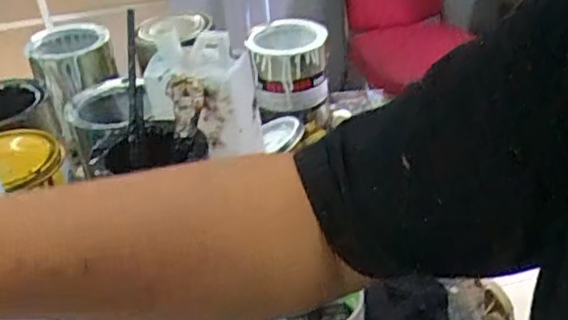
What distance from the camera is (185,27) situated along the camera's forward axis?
2.634 feet

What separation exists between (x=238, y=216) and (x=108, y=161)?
12.51 inches

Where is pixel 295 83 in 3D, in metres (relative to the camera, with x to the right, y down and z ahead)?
(0.015, -0.102, 0.805)

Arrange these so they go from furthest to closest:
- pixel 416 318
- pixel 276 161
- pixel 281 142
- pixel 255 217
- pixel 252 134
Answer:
1. pixel 281 142
2. pixel 252 134
3. pixel 416 318
4. pixel 276 161
5. pixel 255 217

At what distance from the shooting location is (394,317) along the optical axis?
553 millimetres

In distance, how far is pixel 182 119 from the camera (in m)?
0.570

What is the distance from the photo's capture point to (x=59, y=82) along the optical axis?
79.1cm

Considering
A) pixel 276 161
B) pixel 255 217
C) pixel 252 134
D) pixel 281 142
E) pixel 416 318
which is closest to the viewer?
pixel 255 217

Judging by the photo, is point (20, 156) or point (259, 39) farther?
point (259, 39)

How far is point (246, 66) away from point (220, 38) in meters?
0.037

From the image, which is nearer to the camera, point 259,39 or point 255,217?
point 255,217

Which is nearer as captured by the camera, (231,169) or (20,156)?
(231,169)

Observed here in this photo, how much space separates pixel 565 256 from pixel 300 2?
2.045 meters

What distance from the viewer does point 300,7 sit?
2388 mm

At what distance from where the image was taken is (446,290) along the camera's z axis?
55.9 centimetres

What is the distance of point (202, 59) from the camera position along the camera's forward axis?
0.576 m

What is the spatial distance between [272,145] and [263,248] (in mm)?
471

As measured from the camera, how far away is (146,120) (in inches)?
23.72

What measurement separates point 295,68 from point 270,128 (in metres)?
0.090

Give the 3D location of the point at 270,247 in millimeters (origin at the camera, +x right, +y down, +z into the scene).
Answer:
(-7, 44, 305)

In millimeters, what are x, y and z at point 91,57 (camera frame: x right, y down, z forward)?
(-260, -138, 819)

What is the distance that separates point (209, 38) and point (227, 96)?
0.063 meters

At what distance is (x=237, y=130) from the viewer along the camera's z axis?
2.045 ft
